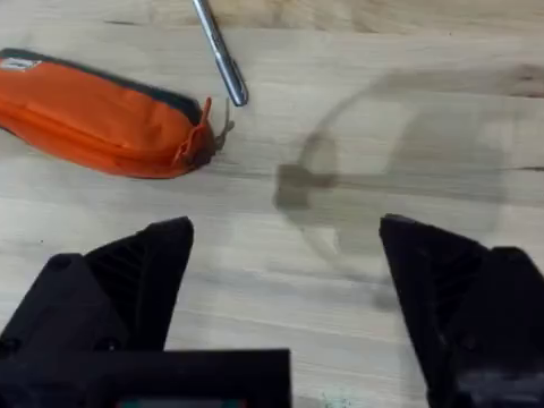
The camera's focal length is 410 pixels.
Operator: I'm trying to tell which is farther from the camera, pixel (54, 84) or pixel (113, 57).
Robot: pixel (113, 57)
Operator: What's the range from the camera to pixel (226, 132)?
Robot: 39.0 cm
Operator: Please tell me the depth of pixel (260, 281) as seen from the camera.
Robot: 41.3 cm
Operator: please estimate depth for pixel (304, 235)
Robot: 39.5 cm
